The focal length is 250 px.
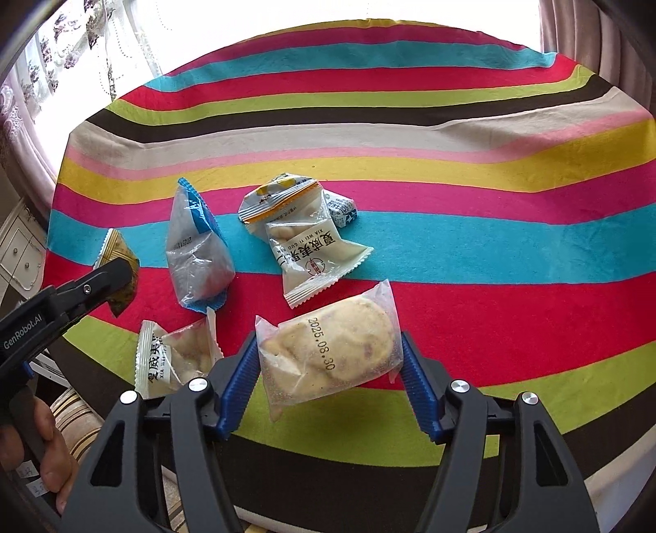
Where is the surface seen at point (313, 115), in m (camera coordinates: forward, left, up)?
(0.305, 0.022, 0.222)

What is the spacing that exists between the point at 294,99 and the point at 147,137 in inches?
11.02

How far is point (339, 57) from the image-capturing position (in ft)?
1.056

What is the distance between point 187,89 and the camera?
350 millimetres

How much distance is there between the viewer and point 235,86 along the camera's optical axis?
341mm

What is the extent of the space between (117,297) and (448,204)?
269 mm

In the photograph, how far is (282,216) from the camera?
17.3 cm

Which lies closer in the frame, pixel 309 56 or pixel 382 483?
pixel 382 483

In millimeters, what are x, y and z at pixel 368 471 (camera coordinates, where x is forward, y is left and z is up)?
(99, -20, -102)

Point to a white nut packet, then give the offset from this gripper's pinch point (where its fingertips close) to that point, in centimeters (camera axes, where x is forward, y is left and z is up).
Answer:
(312, 254), offset (3.9, 1.2, 4.8)

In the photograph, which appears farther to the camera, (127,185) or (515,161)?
(127,185)

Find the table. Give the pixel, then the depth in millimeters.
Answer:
[410,135], 263 millimeters

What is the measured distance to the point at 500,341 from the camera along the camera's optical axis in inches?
4.88

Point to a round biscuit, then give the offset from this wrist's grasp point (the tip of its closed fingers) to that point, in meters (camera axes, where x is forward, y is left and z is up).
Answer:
(332, 349), offset (-0.026, 0.000, 0.004)

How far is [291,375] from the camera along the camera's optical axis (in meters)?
0.100

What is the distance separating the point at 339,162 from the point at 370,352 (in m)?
0.206

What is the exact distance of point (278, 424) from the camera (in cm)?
11.9

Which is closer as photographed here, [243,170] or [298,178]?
[298,178]

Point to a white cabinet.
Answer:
(21, 254)

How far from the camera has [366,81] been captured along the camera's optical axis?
316mm

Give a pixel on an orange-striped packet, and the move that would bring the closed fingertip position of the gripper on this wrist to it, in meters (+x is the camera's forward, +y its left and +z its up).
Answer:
(279, 197), offset (0.043, 0.037, 0.090)

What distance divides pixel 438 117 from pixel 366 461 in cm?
37.2
